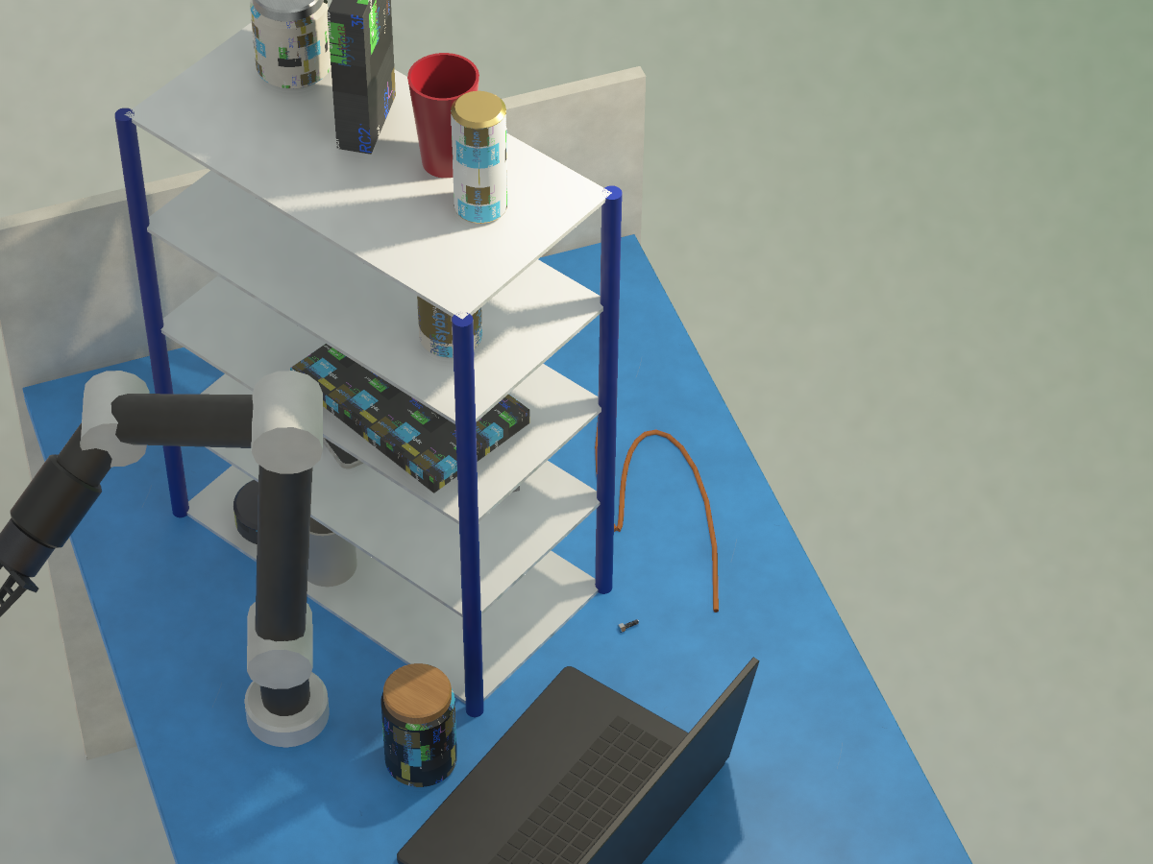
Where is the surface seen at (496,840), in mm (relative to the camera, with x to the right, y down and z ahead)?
(-86, 437, 3193)

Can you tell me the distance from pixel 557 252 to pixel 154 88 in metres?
1.580

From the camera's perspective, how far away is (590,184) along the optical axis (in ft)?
9.788

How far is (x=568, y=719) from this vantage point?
3.301 metres

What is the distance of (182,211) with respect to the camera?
3.177m

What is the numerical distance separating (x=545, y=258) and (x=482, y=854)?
3.003 feet

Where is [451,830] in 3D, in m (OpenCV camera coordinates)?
(-0.134, 0.428, 3.201)

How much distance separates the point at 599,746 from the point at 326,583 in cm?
38.7

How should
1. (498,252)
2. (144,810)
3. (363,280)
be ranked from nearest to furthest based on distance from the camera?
(498,252) → (363,280) → (144,810)

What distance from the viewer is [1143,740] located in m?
4.260

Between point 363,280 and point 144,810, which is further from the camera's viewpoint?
point 144,810

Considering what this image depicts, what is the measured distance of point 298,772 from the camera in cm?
326.5

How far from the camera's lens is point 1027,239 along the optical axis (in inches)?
194.50

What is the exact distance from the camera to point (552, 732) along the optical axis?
3289mm

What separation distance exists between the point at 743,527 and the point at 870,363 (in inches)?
50.99

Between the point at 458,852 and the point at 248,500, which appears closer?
the point at 458,852

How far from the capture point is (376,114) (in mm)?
3000
